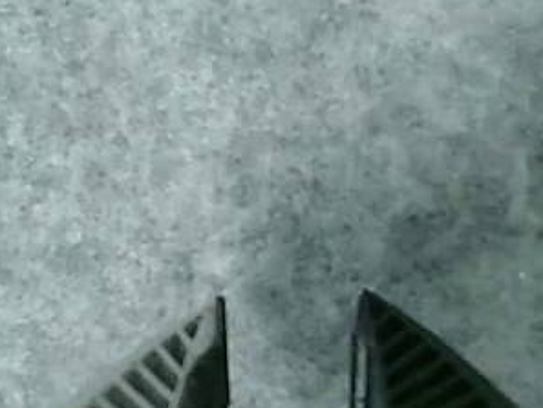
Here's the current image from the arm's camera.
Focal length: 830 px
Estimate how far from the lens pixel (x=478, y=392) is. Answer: 9.6 centimetres
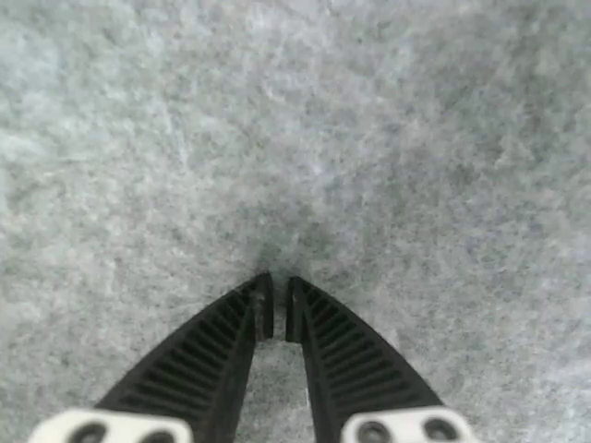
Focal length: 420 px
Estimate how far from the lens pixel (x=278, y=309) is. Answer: 12.0 centimetres
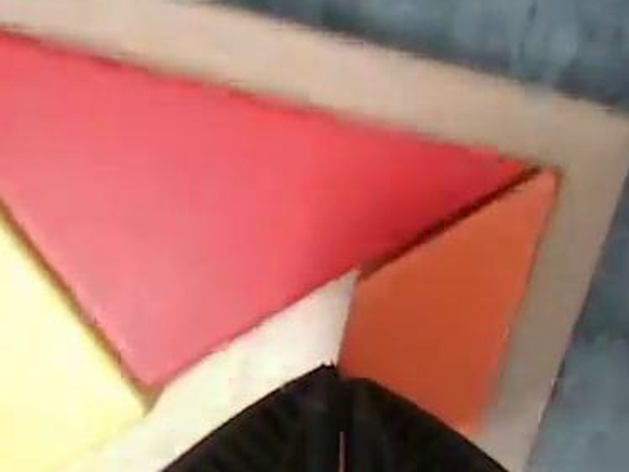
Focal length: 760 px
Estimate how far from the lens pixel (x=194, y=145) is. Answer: 11.1 centimetres
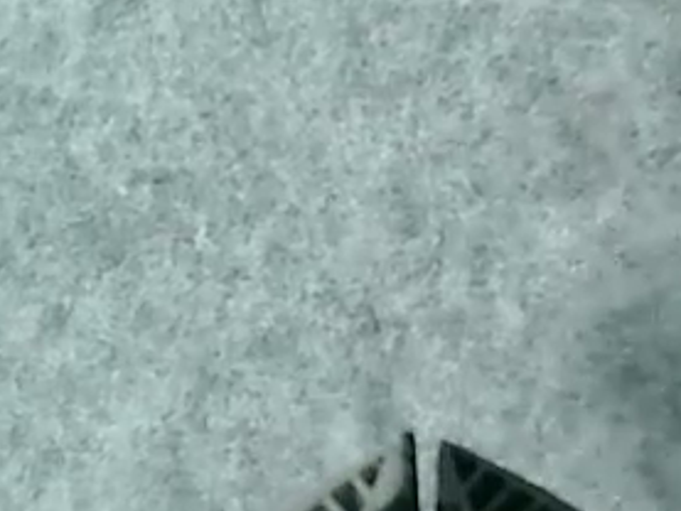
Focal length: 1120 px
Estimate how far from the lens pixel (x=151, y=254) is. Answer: 18.3 centimetres
